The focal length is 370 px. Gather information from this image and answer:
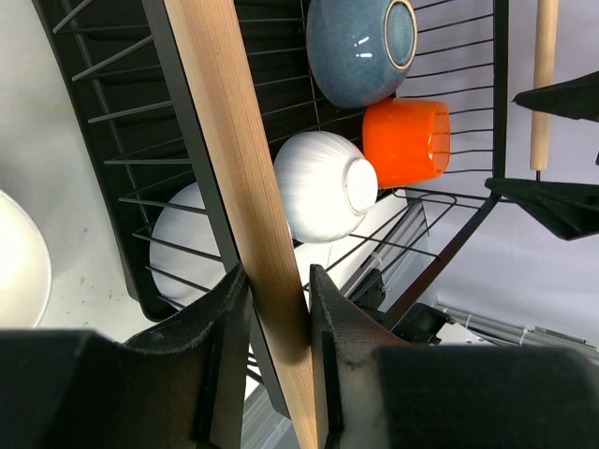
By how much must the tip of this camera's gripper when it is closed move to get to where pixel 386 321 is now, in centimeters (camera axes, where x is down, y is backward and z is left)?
(6.3, -16.4, -8.1)

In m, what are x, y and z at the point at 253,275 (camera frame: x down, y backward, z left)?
(0.017, -0.131, 0.016)

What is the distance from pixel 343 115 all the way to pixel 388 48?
105 millimetres

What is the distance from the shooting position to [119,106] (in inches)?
10.58

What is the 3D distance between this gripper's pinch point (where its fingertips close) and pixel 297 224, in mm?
198

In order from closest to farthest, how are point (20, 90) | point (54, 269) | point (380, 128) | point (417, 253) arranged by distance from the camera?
point (20, 90) < point (54, 269) < point (380, 128) < point (417, 253)

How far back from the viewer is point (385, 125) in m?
0.413

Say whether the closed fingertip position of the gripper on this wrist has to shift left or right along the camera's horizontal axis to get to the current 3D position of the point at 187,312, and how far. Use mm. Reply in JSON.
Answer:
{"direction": "left", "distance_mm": 22}

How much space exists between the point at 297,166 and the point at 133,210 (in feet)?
0.473

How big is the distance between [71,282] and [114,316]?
49mm

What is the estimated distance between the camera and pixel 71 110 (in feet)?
0.900

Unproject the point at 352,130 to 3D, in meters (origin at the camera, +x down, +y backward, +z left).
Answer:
(-0.121, -0.461, -0.068)

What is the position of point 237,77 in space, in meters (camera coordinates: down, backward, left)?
(-0.045, -0.111, 0.018)

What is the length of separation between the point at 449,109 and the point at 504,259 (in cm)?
32.7

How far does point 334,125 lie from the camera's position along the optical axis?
0.436 meters

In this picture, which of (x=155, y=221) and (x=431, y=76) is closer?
(x=155, y=221)

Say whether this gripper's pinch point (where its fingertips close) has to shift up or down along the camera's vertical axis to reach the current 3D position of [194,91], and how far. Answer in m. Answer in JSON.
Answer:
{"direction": "up", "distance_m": 0.060}

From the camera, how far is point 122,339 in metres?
0.327

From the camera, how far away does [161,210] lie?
298 mm

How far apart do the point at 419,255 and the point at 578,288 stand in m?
0.271

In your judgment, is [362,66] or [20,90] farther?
[362,66]

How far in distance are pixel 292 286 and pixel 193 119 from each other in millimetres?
71

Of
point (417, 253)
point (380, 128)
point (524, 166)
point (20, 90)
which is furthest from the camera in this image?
point (417, 253)

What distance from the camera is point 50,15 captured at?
0.753ft

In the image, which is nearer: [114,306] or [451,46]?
[114,306]

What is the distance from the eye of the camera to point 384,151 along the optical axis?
0.419 m

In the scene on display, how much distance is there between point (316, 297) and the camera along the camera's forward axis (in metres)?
0.107
